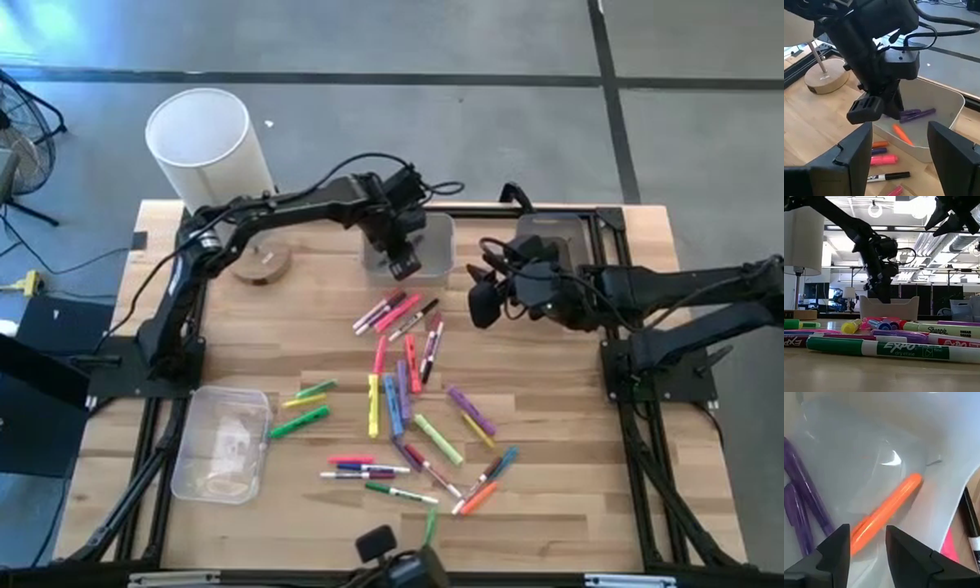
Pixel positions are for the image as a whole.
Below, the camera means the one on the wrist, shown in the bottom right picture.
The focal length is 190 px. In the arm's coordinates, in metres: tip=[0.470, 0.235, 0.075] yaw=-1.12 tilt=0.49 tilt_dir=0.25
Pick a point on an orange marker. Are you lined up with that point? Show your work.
Orange marker: pixel (885, 514)
Going straight down, the gripper lands at: (861, 533)
Offset right in the image ≈ 0.019 m
Offset up in the image ≈ 0.015 m
Image right, in the arm's axes = (cos(yaw), sin(yaw)) = (cos(-1.12), sin(-1.12)) = (0.436, -0.900)
Image up, in the arm's axes = (-sin(yaw), cos(yaw)) = (0.900, 0.436)
Move = offset right · image right + offset up · image up = 0.019 · (0.436, -0.900) + 0.015 · (0.900, 0.436) = (0.022, -0.011) m
Goal = tip + move = (0.470, 0.235) + (0.022, -0.011) = (0.492, 0.224) m
Length of the move = √(0.022² + (-0.011)²) = 0.025 m
Lined up (within 0.02 m)? 0.025 ≥ 0.02, so no
